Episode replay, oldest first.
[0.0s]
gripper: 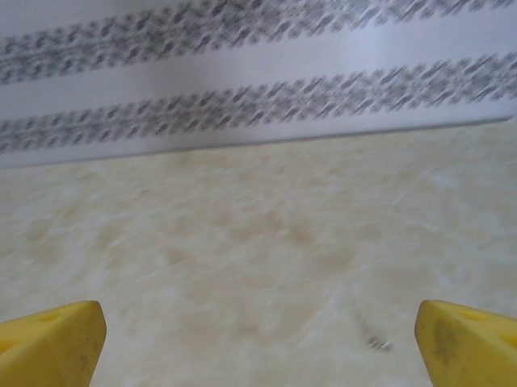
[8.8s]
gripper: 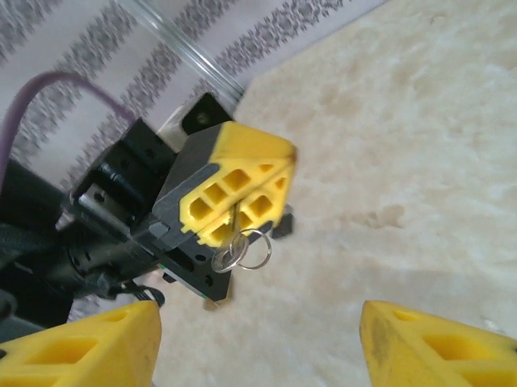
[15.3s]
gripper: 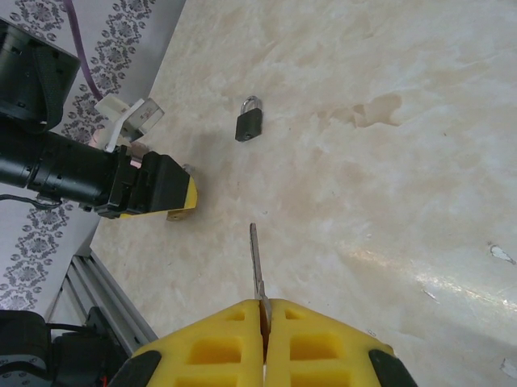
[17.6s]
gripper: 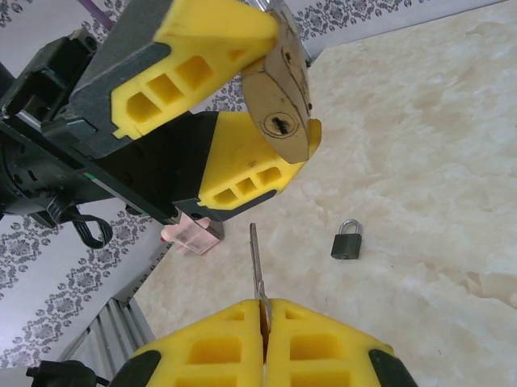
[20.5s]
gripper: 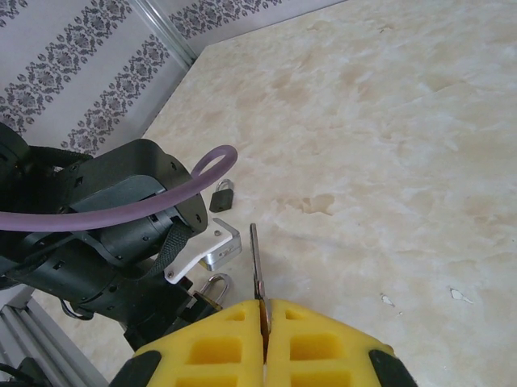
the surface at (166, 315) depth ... 25.8 cm
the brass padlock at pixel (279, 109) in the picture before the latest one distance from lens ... 11.4 cm
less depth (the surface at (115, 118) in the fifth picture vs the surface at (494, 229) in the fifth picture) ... The surface at (494, 229) in the fifth picture
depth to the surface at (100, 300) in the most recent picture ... 22.2 cm
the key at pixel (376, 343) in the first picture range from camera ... 29.0 cm
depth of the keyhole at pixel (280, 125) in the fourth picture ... 12.1 cm
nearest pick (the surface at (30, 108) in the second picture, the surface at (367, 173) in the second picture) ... The surface at (367, 173) in the second picture
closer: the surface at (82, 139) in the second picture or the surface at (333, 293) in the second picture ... The surface at (333, 293) in the second picture
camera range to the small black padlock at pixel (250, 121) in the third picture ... 33.9 cm
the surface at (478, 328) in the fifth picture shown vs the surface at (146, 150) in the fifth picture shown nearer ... The surface at (146, 150) in the fifth picture shown
